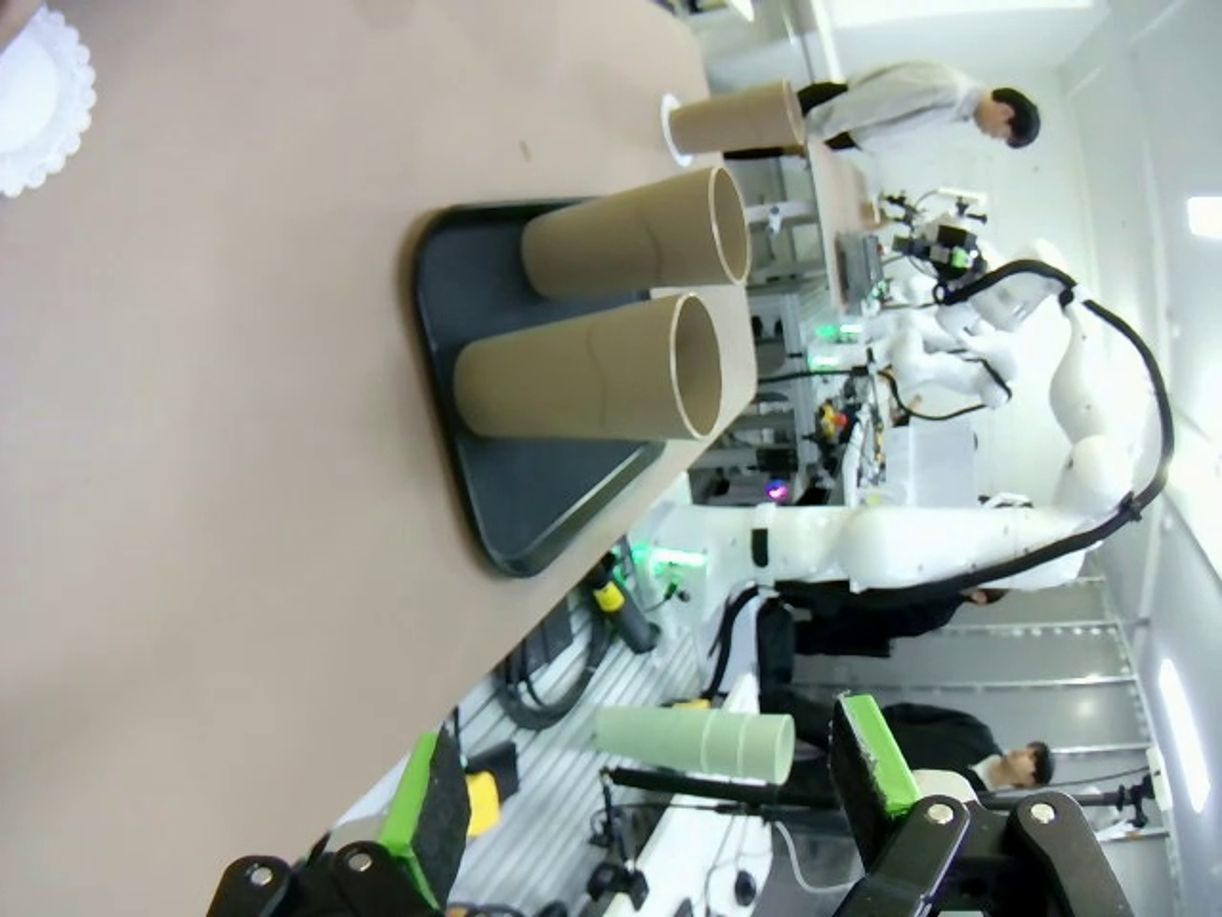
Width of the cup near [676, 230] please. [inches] Approx. 2.9in.
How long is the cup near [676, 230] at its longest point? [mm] Approx. 169mm.
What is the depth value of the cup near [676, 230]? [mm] Approx. 442mm.
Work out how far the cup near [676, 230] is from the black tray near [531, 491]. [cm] Approx. 21.7cm.
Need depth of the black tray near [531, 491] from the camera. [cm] Approx. 51.7cm.
